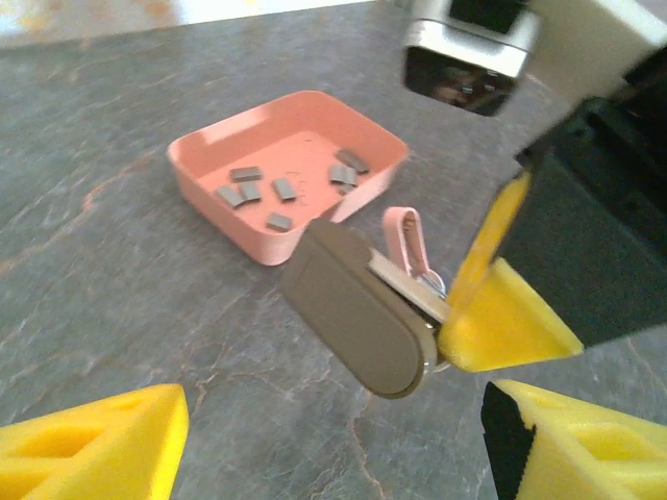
The camera sees the stapler near (x=360, y=306) at a depth of 5 in.
The segment joining point (x=542, y=445) and the pink tray near (x=214, y=203) has a length of 11 in.
Relative to the camera, the pink loop strap near (x=405, y=234) sits at a depth of 11 in.
Going straight from the stapler near (x=360, y=306) to the pink loop strap near (x=405, y=234) covers 7 in.
Measured from the camera, the pink tray near (x=214, y=203) is 12 in away.
Of the pair point (x=222, y=440) and point (x=281, y=105), the one farther out is point (x=281, y=105).
The distance from the camera to point (x=79, y=85) is 17 in.
The distance from the camera to point (x=454, y=307) is 5 in.
